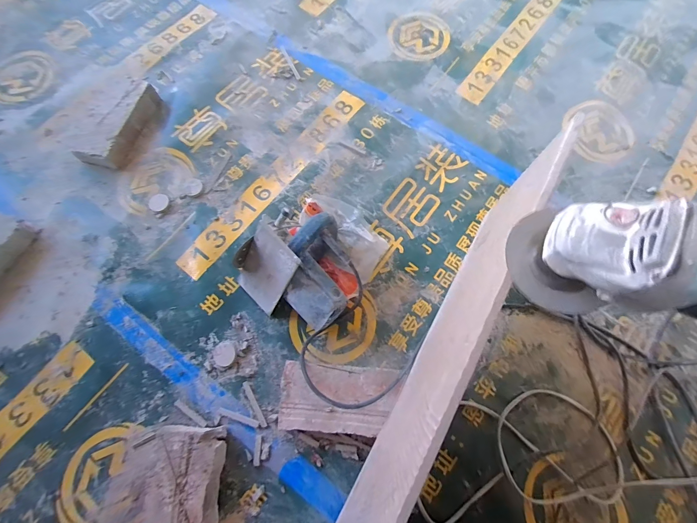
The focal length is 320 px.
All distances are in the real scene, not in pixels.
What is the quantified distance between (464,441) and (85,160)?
0.95 metres

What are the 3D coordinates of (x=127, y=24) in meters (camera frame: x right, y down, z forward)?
(-0.588, -0.631, 0.855)

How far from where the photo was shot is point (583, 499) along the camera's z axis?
0.52 metres

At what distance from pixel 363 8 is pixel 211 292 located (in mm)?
858

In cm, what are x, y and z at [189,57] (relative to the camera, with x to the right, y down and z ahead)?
(-40.9, -52.5, 82.4)

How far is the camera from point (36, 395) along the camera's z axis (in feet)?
1.91

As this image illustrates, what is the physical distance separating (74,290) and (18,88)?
582mm

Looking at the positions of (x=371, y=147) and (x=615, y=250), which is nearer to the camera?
(x=615, y=250)

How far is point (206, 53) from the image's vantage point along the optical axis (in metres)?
0.82

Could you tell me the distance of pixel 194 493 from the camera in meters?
0.48

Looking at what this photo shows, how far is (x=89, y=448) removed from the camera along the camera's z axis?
1.768ft

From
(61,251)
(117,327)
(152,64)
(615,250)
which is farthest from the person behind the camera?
(152,64)

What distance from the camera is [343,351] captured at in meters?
0.60

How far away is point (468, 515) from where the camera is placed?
1.690 ft

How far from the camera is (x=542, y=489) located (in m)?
0.53

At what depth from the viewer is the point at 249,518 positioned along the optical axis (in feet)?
1.67

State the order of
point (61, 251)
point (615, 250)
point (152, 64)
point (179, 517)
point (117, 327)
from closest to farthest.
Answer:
1. point (615, 250)
2. point (179, 517)
3. point (117, 327)
4. point (61, 251)
5. point (152, 64)

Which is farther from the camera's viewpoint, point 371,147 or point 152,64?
point 152,64

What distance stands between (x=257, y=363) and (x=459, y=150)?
0.62 metres

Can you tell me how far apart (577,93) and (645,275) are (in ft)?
2.65

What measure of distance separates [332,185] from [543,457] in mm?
635

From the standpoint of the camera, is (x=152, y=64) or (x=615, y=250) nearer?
(x=615, y=250)

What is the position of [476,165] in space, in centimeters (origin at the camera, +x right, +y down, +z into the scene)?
(28.8, -21.5, 72.1)
